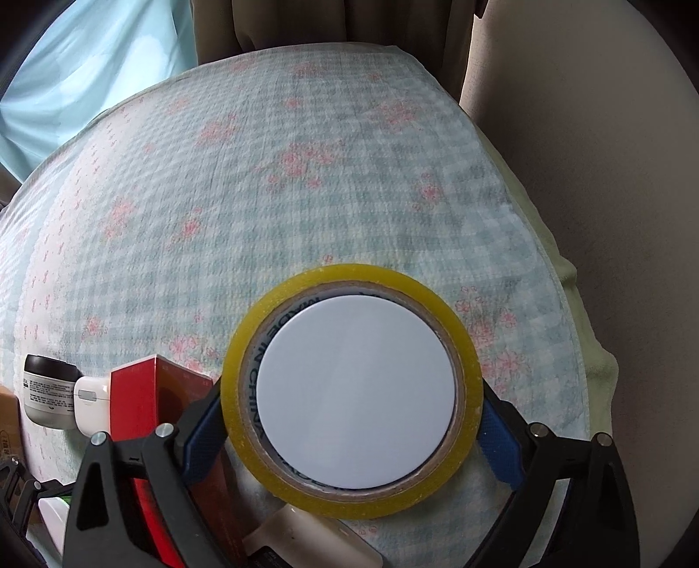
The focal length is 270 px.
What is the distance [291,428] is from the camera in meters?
0.075

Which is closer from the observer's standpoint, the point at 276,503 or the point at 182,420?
the point at 182,420

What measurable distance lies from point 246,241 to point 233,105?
0.199 meters

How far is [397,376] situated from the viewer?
0.267 feet

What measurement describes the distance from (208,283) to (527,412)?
0.628 feet

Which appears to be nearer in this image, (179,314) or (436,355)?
(436,355)

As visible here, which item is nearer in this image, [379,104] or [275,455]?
[275,455]

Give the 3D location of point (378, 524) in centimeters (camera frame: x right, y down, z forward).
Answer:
(1.4, 10.9, 9.2)

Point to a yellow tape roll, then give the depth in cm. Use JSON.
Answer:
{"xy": [350, 380], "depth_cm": 8.0}

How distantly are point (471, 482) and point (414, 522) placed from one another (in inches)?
1.34

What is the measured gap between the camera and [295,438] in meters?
0.074

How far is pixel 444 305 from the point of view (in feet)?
0.307

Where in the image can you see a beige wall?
(612, 175)

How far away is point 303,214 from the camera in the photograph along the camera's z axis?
0.508ft

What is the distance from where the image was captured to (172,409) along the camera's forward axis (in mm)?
82

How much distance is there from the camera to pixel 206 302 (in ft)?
0.438

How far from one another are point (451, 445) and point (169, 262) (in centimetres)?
18.1

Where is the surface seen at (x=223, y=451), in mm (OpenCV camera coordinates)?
(-62, 75, 103)

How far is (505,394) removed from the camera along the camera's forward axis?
0.114 metres
